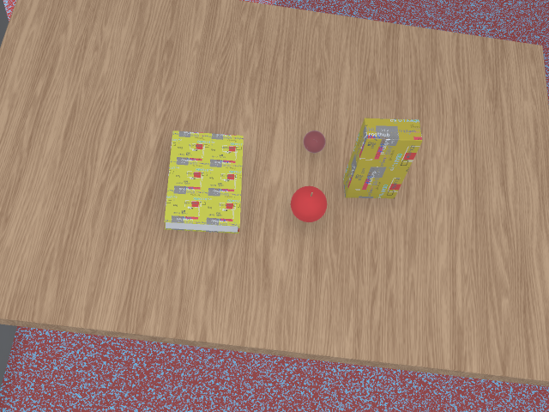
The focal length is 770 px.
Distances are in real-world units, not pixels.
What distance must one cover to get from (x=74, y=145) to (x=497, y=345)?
783 millimetres

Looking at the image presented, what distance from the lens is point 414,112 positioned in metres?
1.445

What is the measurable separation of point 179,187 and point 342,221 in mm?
282

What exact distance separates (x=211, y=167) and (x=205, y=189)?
0.043 meters

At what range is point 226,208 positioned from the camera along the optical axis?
1.275 meters

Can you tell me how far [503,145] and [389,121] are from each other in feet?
1.118

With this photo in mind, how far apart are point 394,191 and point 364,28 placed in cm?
38.9

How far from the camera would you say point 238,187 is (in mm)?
1296

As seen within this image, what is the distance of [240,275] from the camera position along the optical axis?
1.249m

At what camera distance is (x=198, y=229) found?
1.278 meters

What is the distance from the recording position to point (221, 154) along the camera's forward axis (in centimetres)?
132.3

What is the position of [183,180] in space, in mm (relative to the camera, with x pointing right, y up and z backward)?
(-152, 42, -1291)

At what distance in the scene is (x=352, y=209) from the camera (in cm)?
132.9

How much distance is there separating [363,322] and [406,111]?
0.436 metres

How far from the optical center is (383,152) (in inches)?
47.76

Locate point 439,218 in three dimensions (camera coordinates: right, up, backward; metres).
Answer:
(0.289, -0.022, -1.339)

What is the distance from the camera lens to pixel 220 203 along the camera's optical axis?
127.7 cm

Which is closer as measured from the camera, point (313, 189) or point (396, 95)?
point (313, 189)

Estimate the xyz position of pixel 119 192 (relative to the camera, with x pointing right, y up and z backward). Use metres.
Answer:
(-0.259, 0.022, -1.299)
